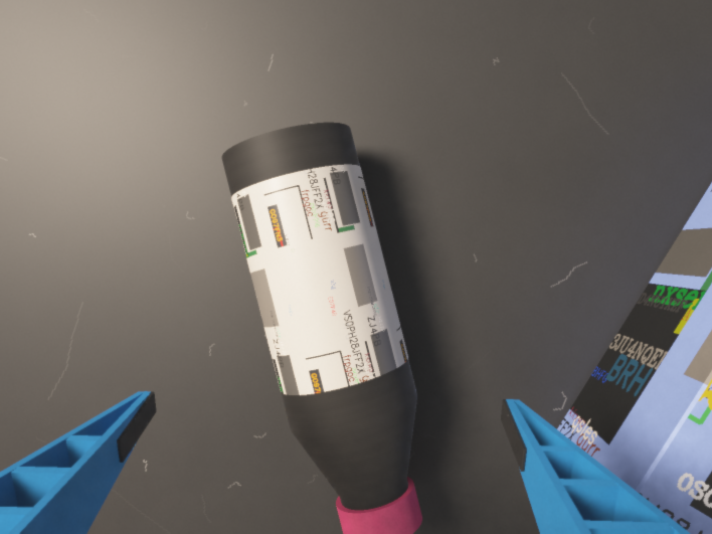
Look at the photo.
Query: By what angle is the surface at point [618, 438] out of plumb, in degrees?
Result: 0
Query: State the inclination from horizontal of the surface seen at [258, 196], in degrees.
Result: 25
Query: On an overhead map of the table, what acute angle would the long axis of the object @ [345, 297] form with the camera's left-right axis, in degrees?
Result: 76
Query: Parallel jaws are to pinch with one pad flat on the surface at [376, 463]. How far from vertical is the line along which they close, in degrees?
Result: 27
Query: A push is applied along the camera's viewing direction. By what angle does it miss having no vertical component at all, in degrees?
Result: 85
